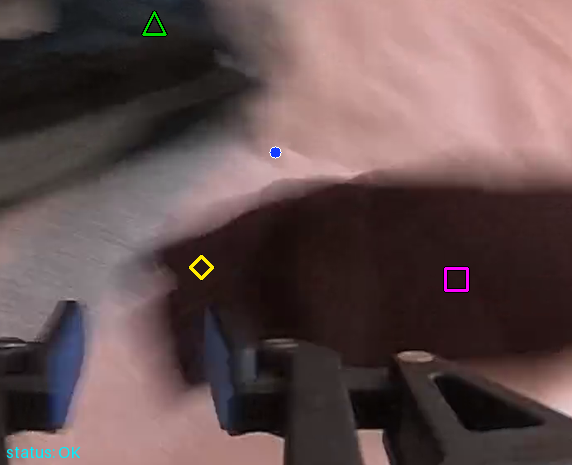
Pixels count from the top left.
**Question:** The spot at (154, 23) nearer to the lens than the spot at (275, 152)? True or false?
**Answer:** True.

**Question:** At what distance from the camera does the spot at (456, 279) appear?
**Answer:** About 327 millimeters.

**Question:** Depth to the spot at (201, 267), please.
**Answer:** About 308 millimeters.

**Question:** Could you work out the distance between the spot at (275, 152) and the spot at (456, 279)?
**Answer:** About 125 millimeters.

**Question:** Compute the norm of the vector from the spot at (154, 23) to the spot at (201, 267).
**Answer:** About 122 millimeters.

